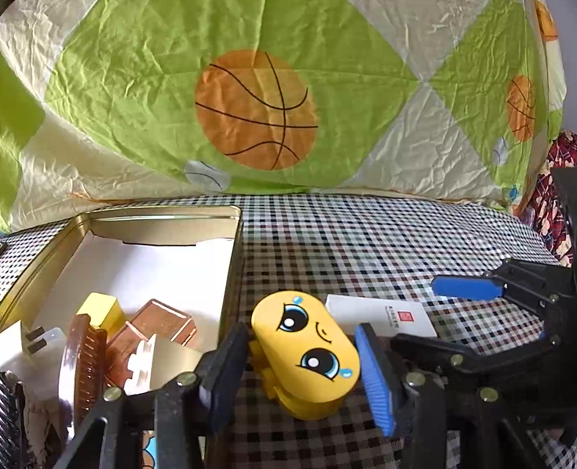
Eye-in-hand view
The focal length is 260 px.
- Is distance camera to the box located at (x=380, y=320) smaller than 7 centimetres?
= no
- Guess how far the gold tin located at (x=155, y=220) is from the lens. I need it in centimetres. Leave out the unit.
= 23.8
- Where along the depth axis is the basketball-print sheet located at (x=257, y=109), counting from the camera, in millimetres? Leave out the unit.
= 289
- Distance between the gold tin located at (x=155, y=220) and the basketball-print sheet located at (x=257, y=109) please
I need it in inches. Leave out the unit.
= 6.8
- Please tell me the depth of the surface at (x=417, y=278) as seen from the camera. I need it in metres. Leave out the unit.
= 0.241
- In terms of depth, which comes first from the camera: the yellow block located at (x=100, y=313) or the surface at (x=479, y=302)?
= yellow block located at (x=100, y=313)
